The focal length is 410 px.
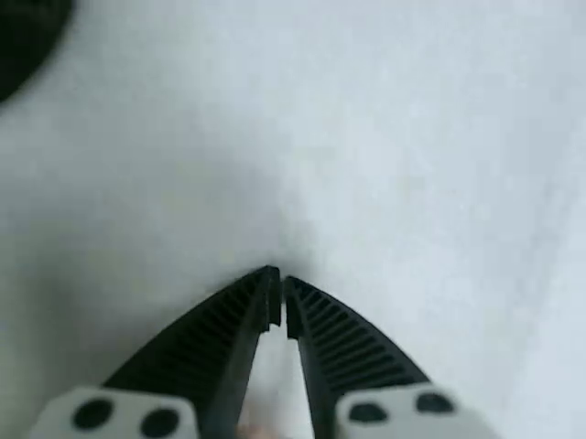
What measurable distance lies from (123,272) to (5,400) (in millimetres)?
55

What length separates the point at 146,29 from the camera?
0.125m

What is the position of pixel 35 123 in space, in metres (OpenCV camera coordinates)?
(-0.080, -0.029, 0.124)

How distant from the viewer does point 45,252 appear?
0.420 feet

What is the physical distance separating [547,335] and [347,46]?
0.390 ft

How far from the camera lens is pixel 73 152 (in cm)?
12.6

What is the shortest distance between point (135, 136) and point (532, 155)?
0.127 m

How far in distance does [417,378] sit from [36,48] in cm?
13.3

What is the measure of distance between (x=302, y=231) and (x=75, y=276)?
7.3 cm

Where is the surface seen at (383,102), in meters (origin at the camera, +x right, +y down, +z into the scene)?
(0.026, -0.038, 0.132)

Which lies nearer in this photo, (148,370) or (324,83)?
(148,370)

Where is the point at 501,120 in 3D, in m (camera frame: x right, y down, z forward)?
(0.065, -0.032, 0.135)

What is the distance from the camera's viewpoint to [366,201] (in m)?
0.135

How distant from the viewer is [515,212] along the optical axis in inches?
5.43

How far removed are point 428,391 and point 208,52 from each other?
0.110 meters

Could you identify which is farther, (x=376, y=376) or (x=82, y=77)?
(x=82, y=77)

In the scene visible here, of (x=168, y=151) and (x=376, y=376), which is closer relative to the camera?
(x=376, y=376)

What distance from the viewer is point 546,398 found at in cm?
14.8

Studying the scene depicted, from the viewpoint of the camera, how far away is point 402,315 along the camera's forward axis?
141mm

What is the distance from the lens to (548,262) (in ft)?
0.460

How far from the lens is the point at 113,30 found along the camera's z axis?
0.406ft
